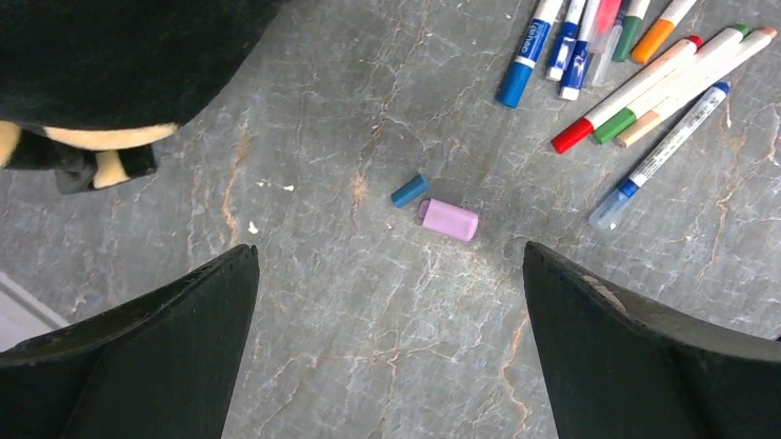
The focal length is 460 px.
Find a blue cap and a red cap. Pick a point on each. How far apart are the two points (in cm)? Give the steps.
Blue cap: pixel (519, 74), depth ≈ 32.6 cm
Red cap: pixel (581, 128), depth ≈ 33.2 cm
Offset across the image ≈ 6.1 cm
Depth offset = 33.2 - 32.6 = 0.6 cm
Straight-line distance = √(offset across the image² + depth offset²) = √(6.1² + 0.6²) = 6.1 cm
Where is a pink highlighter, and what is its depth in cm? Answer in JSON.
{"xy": [612, 0], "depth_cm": 31.1}
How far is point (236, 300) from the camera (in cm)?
12.7
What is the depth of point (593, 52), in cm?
32.0
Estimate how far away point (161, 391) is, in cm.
8.7
